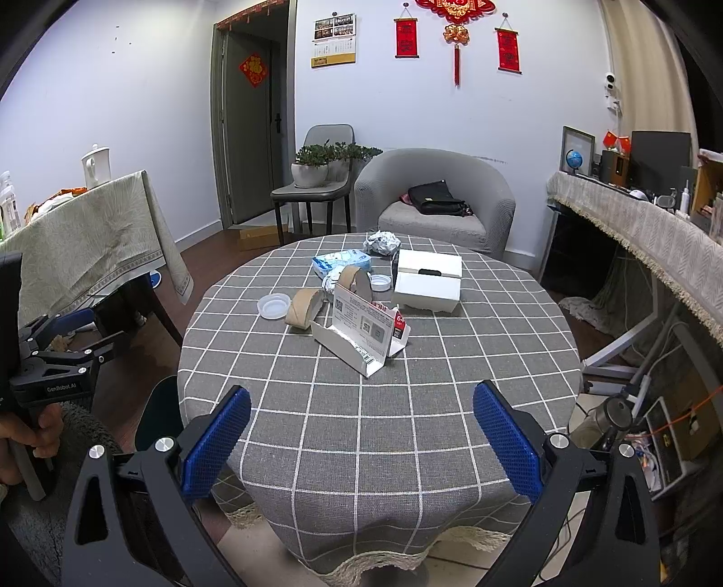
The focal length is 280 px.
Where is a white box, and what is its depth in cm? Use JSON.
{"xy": [428, 278], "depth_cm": 30.6}
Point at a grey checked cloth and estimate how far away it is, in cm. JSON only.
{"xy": [352, 465], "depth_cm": 16.5}
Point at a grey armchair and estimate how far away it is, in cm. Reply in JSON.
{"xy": [390, 174], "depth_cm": 130.8}
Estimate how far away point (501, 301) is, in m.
0.337
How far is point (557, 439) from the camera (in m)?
0.061
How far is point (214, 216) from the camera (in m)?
2.215
